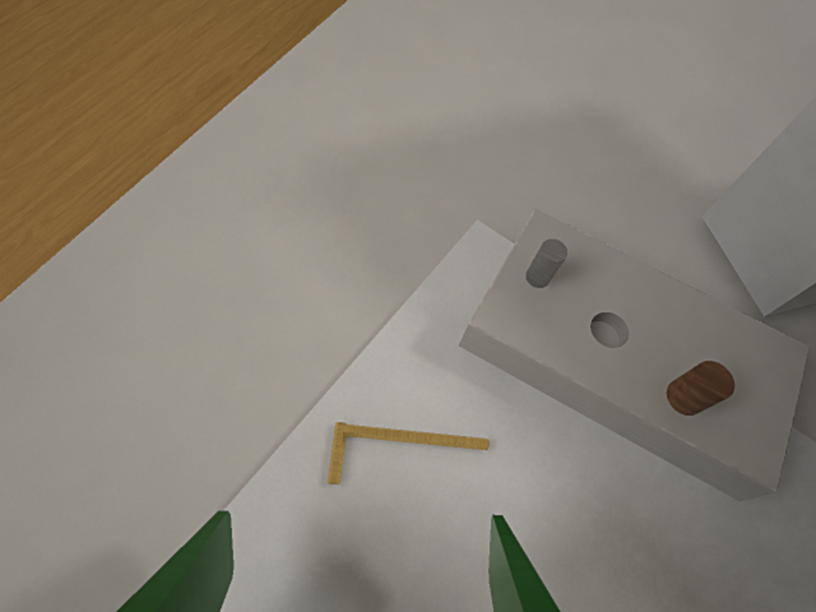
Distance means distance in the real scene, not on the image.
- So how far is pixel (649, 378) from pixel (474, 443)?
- Roughly 5.2 cm
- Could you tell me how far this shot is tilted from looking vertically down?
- Roughly 27°
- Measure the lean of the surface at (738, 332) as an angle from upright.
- Roughly 90°
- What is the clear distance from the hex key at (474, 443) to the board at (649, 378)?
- Roughly 2.2 cm
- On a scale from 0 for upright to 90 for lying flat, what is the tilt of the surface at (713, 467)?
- Roughly 0°
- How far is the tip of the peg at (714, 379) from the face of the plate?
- Roughly 1.4 cm
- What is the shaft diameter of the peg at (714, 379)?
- Roughly 1.1 cm
